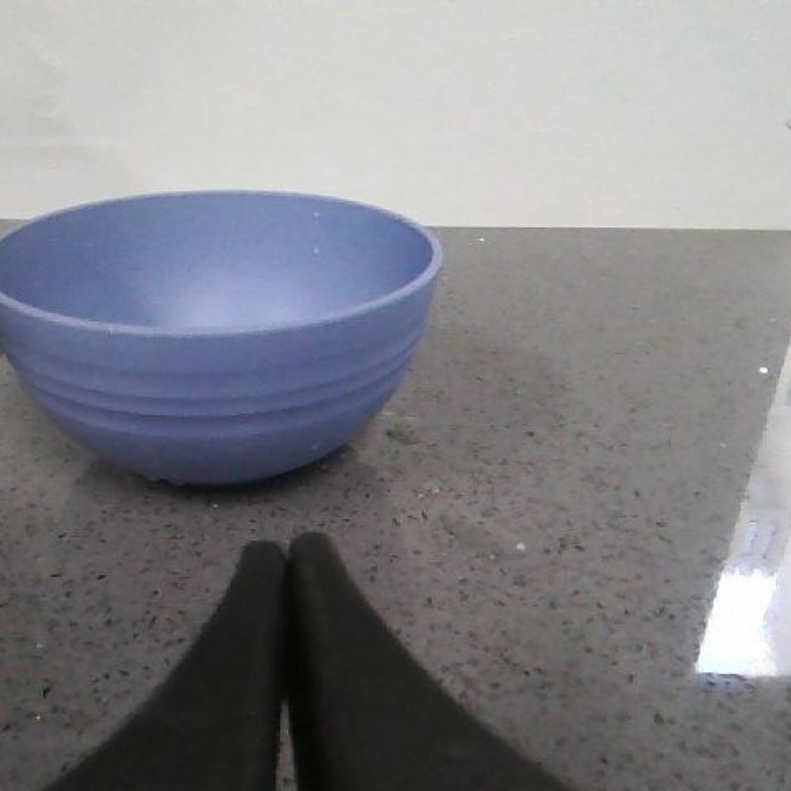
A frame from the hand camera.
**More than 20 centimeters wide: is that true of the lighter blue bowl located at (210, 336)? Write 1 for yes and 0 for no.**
0

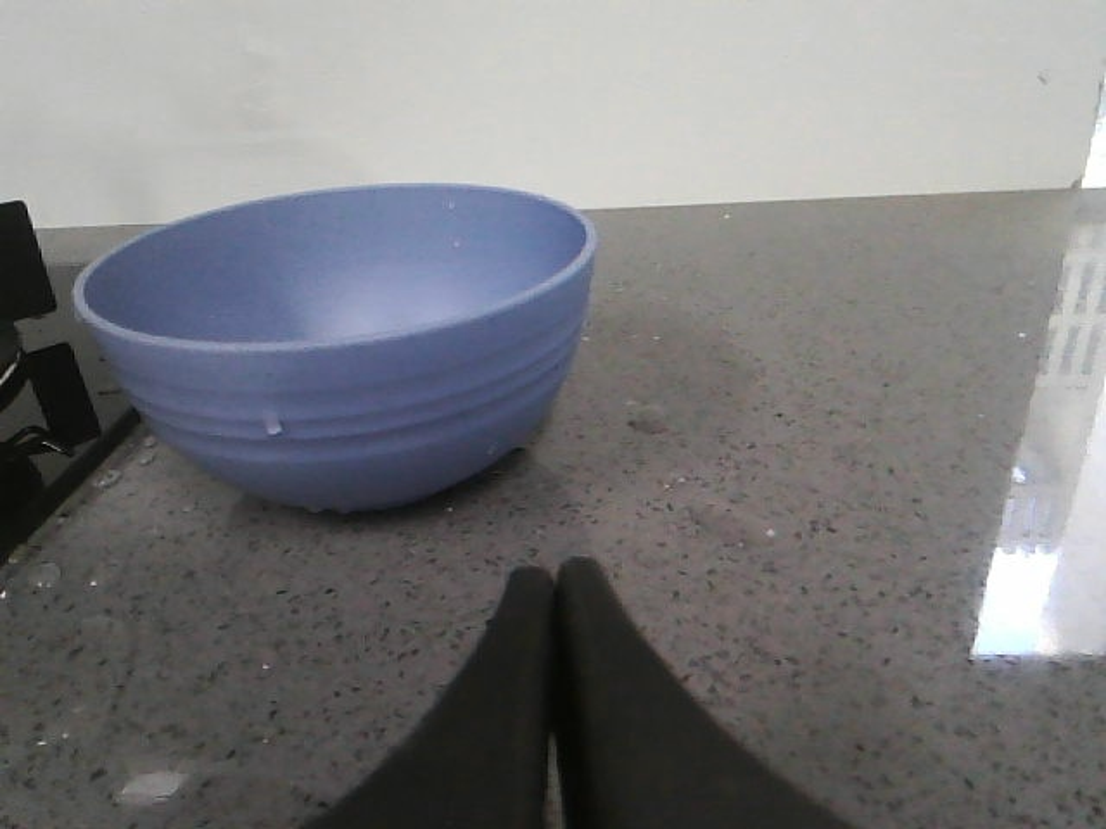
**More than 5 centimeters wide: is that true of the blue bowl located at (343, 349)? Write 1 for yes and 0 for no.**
1

